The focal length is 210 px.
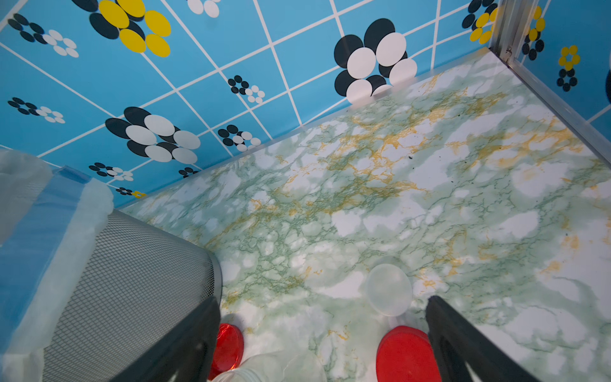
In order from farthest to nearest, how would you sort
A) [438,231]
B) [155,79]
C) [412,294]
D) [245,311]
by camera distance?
1. [155,79]
2. [245,311]
3. [438,231]
4. [412,294]

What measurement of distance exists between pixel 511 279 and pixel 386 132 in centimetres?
25.6

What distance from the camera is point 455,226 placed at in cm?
27.6

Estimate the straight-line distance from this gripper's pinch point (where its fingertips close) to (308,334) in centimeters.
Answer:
22.7

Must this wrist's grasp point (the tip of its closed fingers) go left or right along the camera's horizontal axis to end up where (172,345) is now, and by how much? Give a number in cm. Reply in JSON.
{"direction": "left", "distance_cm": 5.1}

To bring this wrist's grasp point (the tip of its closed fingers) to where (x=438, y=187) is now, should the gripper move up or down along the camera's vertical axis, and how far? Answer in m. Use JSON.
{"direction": "up", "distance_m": 0.050}

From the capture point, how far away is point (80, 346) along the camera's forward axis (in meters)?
0.212

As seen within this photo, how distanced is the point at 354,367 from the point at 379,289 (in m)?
0.086

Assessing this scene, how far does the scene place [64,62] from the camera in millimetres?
366

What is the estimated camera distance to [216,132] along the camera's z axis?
1.626 feet

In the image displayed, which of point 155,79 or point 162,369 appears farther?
point 155,79

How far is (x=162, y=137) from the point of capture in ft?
1.629

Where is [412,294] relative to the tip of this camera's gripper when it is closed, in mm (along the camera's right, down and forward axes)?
(113, 70, 161)

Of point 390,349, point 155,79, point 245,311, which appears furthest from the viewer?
point 155,79

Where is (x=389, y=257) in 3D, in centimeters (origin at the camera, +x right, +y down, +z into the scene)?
(9.8, 8.8, 28.9)

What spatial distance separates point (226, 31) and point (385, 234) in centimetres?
38.6

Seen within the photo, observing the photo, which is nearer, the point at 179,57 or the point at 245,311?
the point at 245,311

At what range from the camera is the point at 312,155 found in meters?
0.424

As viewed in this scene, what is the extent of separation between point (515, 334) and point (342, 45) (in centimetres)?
43.4

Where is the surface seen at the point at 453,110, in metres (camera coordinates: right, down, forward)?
(0.228, -0.119, 0.357)

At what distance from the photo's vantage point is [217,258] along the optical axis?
0.394 meters

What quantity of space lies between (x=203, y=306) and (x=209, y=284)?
0.951ft

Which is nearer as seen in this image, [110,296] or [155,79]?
[110,296]

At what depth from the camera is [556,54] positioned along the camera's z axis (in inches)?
12.90

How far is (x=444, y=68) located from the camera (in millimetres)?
407

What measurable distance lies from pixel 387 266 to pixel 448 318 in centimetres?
20.9

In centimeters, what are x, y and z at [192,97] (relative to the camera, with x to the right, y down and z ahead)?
(-25.4, -16.9, 43.2)
